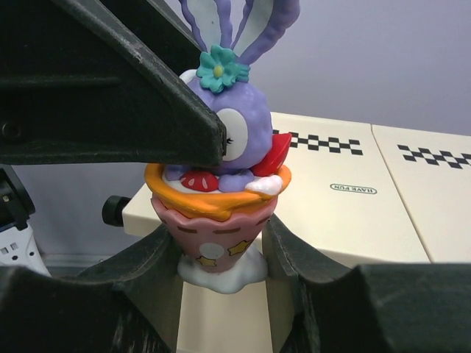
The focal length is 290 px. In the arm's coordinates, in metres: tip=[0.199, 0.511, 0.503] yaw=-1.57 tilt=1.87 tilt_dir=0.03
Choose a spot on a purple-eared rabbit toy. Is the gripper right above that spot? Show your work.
Purple-eared rabbit toy: at (219, 81)
Where the gripper would land: (220, 283)
Offset right in the picture: about -0.005 m
Offset up in the picture: about -0.031 m (measured in the arm's xy plane; from this camera angle, the point appears above the landing spot)
Picture right, in the arm's axes = (cos(yaw), sin(yaw)) = (cos(-1.57), sin(-1.57)) = (0.001, -1.000)
Picture up, in the arm's axes = (-sin(yaw), cos(yaw)) = (1.000, 0.001)
Move = offset right * picture right + offset up * picture up = -0.005 * (0.001, -1.000) + (-0.031) * (1.000, 0.001) = (-0.031, 0.005) m
Goal = tip + move = (0.199, 0.511) + (-0.031, 0.005) = (0.168, 0.516) m
Distance to move = sqrt((-0.031)^2 + 0.005^2) = 0.031 m
Lined up (within 0.02 m)? 0.031 >= 0.02, so no
